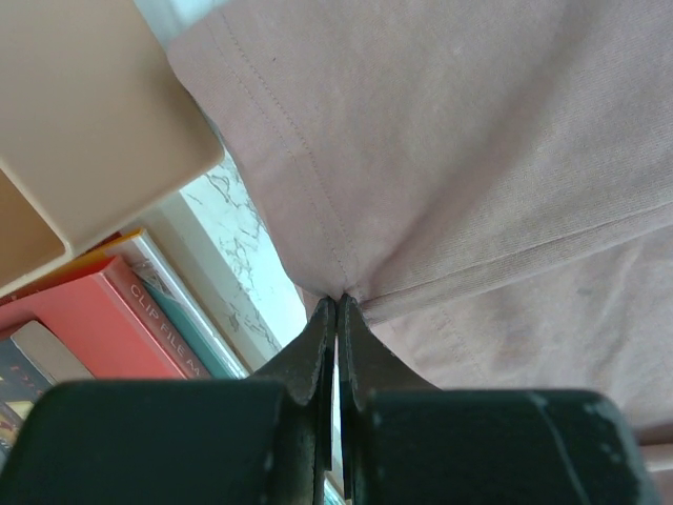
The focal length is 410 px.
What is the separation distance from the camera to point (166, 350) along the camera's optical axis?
7.15 inches

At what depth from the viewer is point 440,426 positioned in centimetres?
3.2

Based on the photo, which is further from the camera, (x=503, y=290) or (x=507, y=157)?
(x=503, y=290)

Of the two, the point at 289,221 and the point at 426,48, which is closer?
the point at 426,48

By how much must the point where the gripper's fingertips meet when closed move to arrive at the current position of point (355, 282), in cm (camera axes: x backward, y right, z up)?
(-1.2, 0.7, 0.8)

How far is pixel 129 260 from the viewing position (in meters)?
0.182

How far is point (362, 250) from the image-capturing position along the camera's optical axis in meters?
0.165

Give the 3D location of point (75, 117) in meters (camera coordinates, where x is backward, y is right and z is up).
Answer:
(-0.118, -0.077, 0.040)

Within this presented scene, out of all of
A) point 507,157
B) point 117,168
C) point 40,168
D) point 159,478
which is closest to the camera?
point 159,478

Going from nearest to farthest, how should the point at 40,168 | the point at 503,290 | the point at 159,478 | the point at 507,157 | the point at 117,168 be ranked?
the point at 159,478, the point at 40,168, the point at 117,168, the point at 507,157, the point at 503,290

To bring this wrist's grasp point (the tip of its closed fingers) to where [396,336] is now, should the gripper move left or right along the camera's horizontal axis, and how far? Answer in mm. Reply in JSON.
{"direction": "right", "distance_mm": 29}

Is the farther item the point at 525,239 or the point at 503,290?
the point at 503,290

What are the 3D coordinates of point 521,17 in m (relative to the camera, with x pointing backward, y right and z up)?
(-0.135, 0.059, 0.079)

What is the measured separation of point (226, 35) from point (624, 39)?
136 mm

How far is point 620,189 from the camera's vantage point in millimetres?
146

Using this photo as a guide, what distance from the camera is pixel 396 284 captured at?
0.162 metres

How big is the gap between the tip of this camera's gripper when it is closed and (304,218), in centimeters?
4.0

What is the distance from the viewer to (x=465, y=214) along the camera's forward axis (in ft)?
0.511

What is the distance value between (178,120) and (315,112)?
53 mm

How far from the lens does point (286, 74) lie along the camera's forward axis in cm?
15.5

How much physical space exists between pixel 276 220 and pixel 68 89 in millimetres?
80

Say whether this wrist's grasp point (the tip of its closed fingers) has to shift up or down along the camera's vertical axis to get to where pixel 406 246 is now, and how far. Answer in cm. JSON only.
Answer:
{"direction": "up", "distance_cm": 2.2}

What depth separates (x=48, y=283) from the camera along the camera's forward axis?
0.196 metres

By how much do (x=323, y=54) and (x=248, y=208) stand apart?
0.076m

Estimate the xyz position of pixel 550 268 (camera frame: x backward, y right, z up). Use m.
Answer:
(-0.157, 0.080, -0.006)

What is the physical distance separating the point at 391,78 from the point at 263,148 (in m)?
0.056

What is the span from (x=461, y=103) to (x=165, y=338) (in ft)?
0.516
